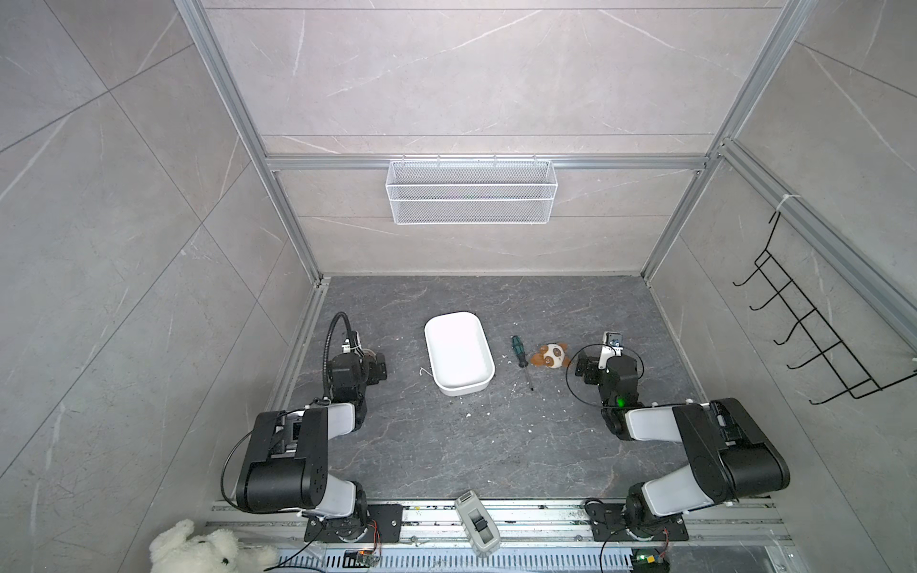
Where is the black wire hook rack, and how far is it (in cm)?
(769, 263), 77.8 cm
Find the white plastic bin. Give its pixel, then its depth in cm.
(462, 359), 101.3 cm
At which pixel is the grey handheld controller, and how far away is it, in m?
(476, 519), 0.721 m
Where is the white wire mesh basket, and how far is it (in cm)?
(416, 195), 90.0 cm
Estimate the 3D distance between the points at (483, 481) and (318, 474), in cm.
45.7
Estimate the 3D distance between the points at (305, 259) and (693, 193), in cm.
121.6
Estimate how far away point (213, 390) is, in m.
0.769
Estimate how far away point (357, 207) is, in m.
1.047
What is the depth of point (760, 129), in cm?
81.0
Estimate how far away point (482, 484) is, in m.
0.804
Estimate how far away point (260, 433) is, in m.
0.472
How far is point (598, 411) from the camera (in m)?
0.922
